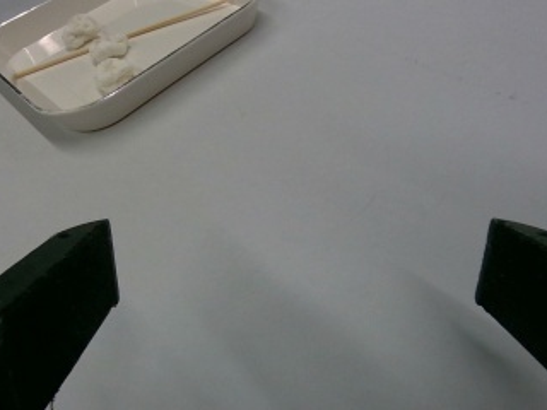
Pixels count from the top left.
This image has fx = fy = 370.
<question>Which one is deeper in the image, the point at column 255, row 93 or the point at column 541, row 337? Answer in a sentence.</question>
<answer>The point at column 255, row 93 is the more distant one.</answer>
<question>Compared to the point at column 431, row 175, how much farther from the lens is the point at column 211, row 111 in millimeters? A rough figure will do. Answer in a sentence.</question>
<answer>The gap is 43 millimeters.</answer>
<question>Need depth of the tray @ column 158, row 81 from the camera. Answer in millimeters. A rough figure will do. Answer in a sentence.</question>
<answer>The camera is 190 millimeters from the tray @ column 158, row 81.</answer>
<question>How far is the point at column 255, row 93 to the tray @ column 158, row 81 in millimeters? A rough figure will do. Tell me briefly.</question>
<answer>Close to 51 millimeters.</answer>
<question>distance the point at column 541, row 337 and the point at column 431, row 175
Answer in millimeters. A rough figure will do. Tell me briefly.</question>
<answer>Straight line: 78 millimeters.</answer>
